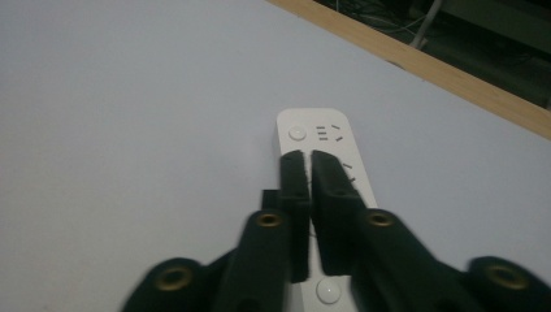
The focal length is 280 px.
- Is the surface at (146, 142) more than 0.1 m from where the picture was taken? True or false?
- true
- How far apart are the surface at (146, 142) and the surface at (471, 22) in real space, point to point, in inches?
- roughly 70.2 in
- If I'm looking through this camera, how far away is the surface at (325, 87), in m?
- roughly 0.332 m
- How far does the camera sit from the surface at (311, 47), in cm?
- roughly 37.8 cm
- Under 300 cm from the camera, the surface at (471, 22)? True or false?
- true
